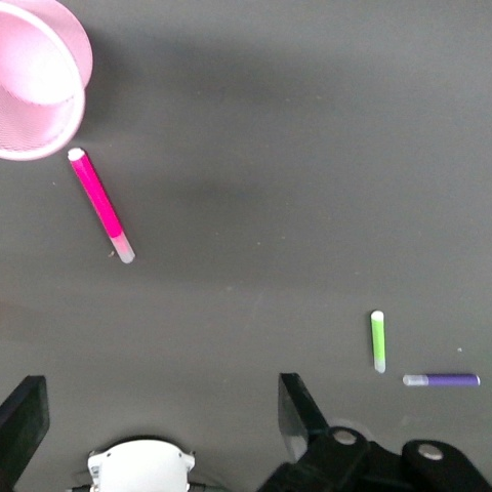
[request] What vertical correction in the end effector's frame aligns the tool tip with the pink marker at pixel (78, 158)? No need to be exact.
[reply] Up by 13 centimeters.
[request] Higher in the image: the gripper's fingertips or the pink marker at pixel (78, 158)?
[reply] The pink marker at pixel (78, 158).
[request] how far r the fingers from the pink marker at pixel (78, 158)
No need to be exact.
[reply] 25 centimeters.
